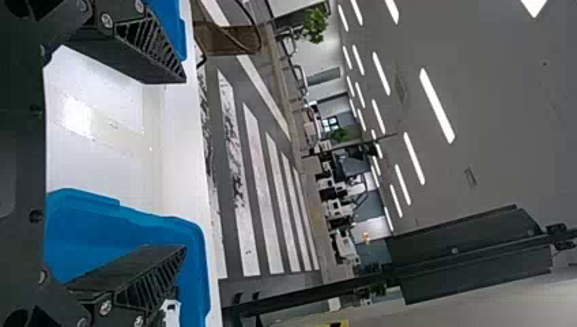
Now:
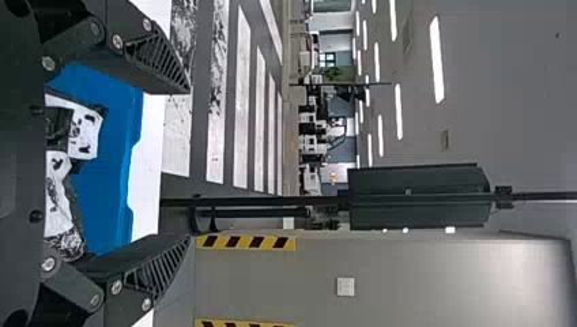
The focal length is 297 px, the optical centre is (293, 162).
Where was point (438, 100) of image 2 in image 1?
[450, 140]
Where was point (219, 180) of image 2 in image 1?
[256, 272]
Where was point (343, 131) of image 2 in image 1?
[364, 187]
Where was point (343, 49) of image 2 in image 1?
[343, 111]
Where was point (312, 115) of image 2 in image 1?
[329, 179]
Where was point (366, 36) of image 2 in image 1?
[362, 95]
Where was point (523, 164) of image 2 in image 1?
[563, 187]
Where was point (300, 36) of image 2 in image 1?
[301, 111]
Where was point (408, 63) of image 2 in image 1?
[409, 111]
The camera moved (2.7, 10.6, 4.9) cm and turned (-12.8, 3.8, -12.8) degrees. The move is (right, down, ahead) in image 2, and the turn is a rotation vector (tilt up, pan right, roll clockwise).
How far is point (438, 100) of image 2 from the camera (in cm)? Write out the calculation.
Same point in image 1: (450, 140)
Lens distortion: small
Without the rotation = (450, 140) rotated by (12.8, -3.8, 12.8) degrees = (438, 107)
Disparity in y = 107 - 100 = 7 px, too small to triangulate
Estimated depth: about 423.8 cm
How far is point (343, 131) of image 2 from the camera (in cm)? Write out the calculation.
Same point in image 1: (364, 187)
Lens distortion: small
Without the rotation = (364, 187) rotated by (12.8, -3.8, 12.8) degrees = (344, 134)
Disparity in y = 134 - 131 = 3 px, too small to triangulate
Estimated depth: about 802.3 cm
